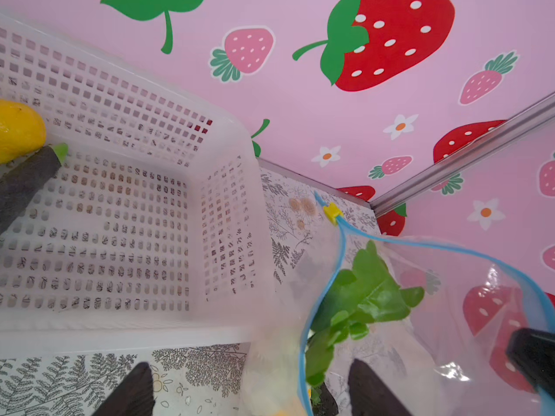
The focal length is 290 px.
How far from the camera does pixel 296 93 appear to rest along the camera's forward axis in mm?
488

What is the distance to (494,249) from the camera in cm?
63.5

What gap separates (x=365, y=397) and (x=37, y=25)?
0.361m

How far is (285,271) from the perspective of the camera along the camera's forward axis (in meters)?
0.474

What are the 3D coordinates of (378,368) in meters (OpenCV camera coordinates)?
(0.077, 0.116, 0.232)

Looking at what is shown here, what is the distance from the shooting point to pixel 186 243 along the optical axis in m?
0.370

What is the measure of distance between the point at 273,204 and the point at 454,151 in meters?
0.462

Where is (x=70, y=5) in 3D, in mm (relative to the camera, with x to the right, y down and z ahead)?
(-241, -220, 321)

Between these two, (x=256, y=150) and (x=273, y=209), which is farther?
(x=256, y=150)

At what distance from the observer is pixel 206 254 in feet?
1.169

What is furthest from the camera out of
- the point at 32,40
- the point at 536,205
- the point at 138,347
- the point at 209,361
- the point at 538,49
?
the point at 536,205

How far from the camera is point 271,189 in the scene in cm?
54.6

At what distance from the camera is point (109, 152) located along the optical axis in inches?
13.33

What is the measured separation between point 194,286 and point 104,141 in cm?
19.4

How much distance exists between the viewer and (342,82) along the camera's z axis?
1.606 ft

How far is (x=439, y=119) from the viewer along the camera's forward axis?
1.985 feet

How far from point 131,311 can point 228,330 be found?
121 mm

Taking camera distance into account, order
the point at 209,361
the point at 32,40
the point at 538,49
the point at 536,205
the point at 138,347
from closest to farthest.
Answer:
the point at 138,347, the point at 32,40, the point at 209,361, the point at 538,49, the point at 536,205

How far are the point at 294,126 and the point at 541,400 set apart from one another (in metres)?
0.470

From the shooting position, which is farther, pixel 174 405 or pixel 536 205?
pixel 536 205

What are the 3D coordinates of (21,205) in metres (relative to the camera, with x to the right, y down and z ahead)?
(-0.236, -0.002, 0.250)

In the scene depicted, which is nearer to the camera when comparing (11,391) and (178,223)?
(11,391)

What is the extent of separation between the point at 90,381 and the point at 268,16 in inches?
16.93
